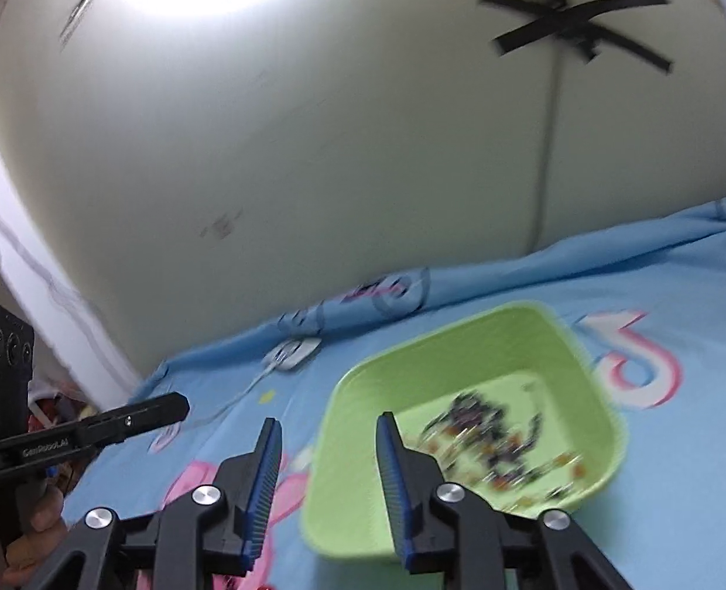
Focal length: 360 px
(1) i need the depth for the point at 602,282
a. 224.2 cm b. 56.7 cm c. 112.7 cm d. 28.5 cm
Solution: d
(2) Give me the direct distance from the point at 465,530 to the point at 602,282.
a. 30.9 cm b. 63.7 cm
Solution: a
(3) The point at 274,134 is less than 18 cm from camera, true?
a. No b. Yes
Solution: a
